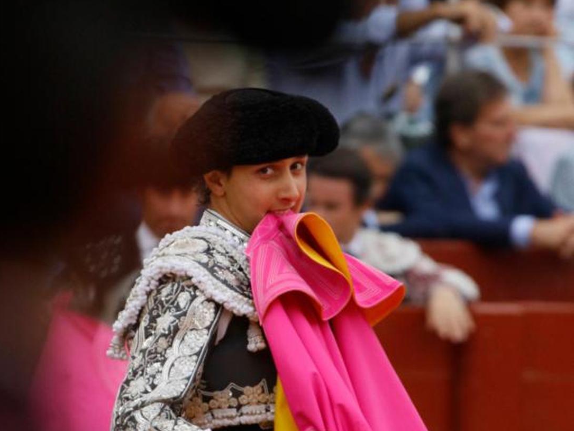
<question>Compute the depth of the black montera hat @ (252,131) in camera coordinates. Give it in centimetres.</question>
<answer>439.1 cm</answer>
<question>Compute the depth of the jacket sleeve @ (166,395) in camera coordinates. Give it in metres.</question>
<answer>4.491 m</answer>
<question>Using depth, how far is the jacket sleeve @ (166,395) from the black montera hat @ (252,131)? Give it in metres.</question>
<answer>0.489 m</answer>
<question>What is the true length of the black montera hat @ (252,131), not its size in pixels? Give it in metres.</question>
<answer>0.269 m</answer>
